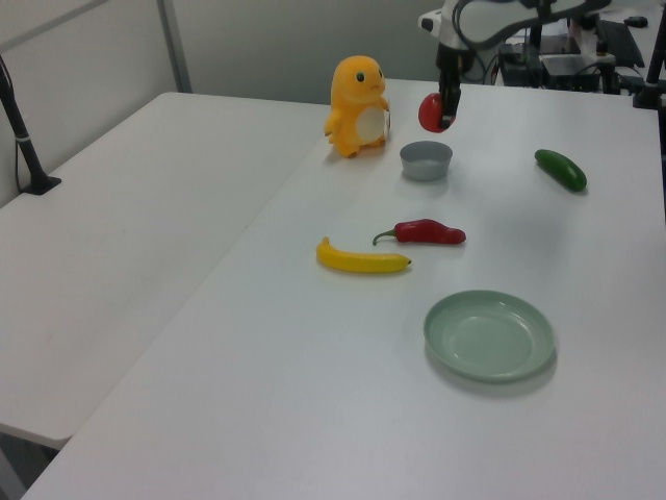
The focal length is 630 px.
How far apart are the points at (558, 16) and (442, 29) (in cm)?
26.7
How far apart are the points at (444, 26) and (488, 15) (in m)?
0.17
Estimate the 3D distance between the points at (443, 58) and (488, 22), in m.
0.20
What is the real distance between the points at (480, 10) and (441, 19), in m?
0.17
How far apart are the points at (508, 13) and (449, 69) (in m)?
0.23
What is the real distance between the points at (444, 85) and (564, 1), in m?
0.34
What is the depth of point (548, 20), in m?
1.00
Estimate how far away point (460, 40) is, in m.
1.20
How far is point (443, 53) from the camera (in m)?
1.24
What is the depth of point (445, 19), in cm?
119.2
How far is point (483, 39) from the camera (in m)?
1.07
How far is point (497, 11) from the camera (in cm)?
103.1
